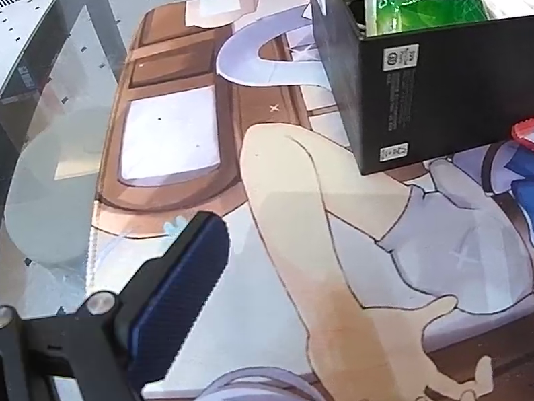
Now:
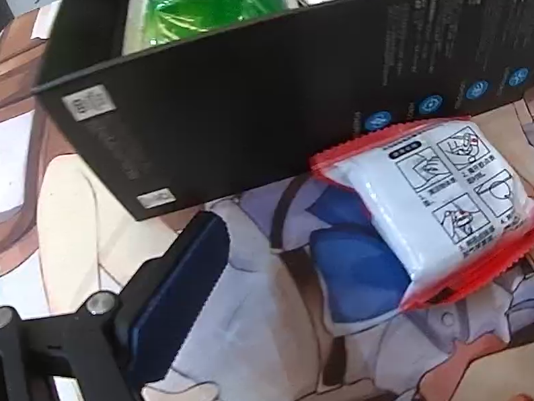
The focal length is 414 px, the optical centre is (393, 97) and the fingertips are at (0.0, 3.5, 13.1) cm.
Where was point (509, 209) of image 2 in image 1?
out of view
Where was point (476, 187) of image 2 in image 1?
out of view
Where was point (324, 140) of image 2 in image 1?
[518, 116]
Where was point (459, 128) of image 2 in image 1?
out of view
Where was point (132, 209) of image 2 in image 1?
[363, 163]
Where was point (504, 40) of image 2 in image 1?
out of view
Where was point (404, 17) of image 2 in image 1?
out of view
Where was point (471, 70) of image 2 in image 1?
out of view
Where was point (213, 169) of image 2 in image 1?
[440, 132]
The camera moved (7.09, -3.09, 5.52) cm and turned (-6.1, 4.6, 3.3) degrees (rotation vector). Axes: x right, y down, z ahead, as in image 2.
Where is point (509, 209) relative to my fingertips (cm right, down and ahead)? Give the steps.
Match in image 1: out of view, so can't triangulate
Depth by eye ≈ 12.4 cm
Right of the camera ≈ 3.7 cm
Down from the camera ≈ 3.6 cm
From the fingertips = (right, down, depth) - fingertips = (3.7, 3.6, 12.4) - (0.0, 3.5, 13.1) = (3.7, 0.1, -0.7) cm
Is that point where the fingertips would close? maybe
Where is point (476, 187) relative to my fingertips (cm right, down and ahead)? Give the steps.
Match in image 1: out of view, so can't triangulate
Depth by eye ≈ 12.9 cm
Right of the camera = (x - centre x) × depth / focal length = (476 - 393) × 12.9 / 414 = 2.6 cm
Down from the camera = (y - centre y) × depth / focal length = (187 - 97) × 12.9 / 414 = 2.8 cm
From the fingertips = (right, down, depth) - fingertips = (2.6, 2.8, 12.9) - (0.0, 3.5, 13.1) = (2.6, -0.7, -0.2) cm
Is that point where the fingertips would close? maybe
